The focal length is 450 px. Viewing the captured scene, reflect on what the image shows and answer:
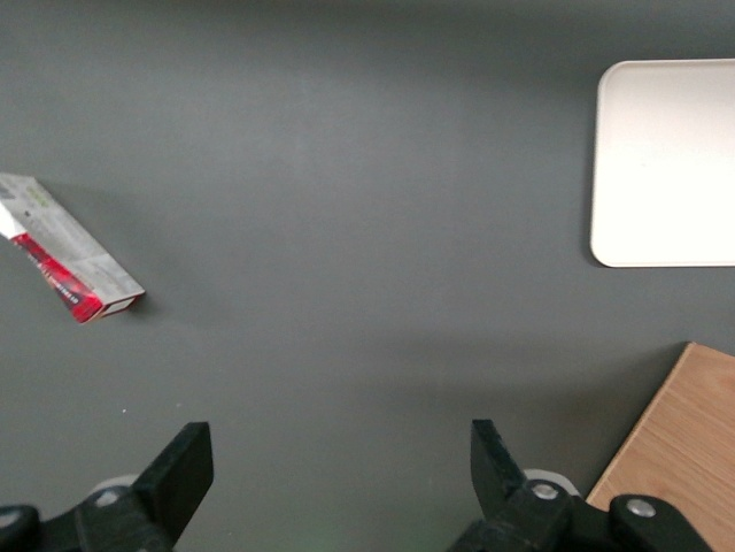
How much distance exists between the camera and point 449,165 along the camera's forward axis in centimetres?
59.7

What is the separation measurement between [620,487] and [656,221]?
36.9 centimetres

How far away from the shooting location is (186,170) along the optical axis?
60.3 cm

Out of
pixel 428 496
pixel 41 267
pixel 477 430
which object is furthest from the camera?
pixel 428 496

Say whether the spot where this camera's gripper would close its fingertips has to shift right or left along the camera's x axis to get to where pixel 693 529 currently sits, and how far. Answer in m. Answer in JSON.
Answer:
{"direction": "right", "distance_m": 0.075}

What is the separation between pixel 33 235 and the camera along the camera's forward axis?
0.526 meters

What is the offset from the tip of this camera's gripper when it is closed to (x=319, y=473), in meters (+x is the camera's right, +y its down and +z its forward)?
(-0.065, 0.236, 0.508)

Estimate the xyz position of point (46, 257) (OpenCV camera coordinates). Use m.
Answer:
(-0.381, -0.029, 0.520)

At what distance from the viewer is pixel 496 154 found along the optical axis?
0.594 metres

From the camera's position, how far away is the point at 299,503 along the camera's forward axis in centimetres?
68.0

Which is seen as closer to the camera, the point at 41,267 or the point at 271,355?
the point at 41,267

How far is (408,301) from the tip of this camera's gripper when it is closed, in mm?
469

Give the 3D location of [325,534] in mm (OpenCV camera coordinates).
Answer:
(-70, 391, 688)

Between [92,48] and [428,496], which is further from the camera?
[428,496]

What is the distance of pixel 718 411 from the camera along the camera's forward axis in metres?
0.549

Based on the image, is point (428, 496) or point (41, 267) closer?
point (41, 267)

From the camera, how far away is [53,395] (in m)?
0.657

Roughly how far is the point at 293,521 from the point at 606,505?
0.459m

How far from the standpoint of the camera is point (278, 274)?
624 millimetres

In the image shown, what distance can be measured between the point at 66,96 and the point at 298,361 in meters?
0.473

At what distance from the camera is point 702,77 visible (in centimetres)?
57.2

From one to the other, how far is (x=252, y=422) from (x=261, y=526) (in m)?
0.172

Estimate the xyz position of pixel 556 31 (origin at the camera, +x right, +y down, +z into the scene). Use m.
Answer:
(0.239, -0.322, 0.569)

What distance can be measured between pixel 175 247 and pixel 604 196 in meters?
0.593

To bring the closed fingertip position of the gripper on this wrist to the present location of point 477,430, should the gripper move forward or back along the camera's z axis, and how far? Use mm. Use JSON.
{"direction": "back", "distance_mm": 20}

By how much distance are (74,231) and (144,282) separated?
0.109 meters

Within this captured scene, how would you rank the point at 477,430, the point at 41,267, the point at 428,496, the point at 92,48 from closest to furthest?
the point at 477,430 → the point at 41,267 → the point at 92,48 → the point at 428,496
